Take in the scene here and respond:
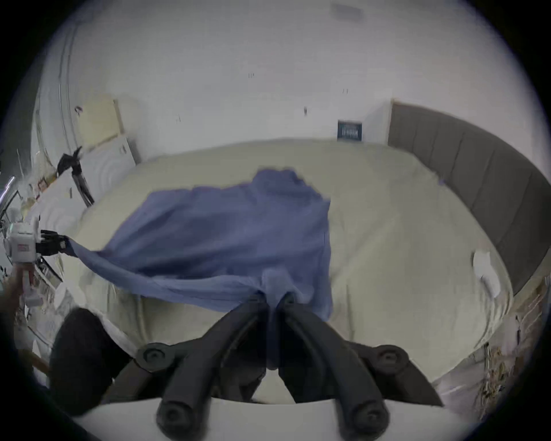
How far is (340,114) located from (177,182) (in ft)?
3.484

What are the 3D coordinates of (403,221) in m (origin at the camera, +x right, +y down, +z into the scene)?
(0.313, 0.001, 0.320)

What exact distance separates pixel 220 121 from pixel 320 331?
4.237 feet

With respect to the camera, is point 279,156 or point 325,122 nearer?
point 279,156

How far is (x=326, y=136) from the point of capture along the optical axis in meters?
1.015

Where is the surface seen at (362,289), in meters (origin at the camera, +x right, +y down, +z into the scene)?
(0.144, 0.114, 0.232)

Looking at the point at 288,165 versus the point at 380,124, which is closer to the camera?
the point at 288,165

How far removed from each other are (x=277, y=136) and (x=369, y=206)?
906mm

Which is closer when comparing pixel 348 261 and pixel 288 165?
pixel 348 261

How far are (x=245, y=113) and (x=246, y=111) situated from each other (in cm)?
1.9

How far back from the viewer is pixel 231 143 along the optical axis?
1.104 m

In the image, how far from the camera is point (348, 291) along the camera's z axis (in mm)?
234

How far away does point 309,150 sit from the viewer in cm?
75.3

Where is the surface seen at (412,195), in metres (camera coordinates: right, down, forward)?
(0.421, -0.077, 0.383)

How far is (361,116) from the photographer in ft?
2.872

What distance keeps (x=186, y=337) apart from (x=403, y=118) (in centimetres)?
124.9

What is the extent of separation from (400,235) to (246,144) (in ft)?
3.221

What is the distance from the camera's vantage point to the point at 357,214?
360 millimetres

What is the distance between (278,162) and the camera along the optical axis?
25.17 inches

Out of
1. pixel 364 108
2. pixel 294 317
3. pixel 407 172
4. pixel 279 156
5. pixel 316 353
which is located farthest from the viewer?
pixel 364 108

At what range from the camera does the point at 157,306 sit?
0.747 ft

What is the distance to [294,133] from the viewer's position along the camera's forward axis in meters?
1.029

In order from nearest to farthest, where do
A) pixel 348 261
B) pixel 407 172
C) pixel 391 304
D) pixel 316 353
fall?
pixel 316 353
pixel 391 304
pixel 348 261
pixel 407 172
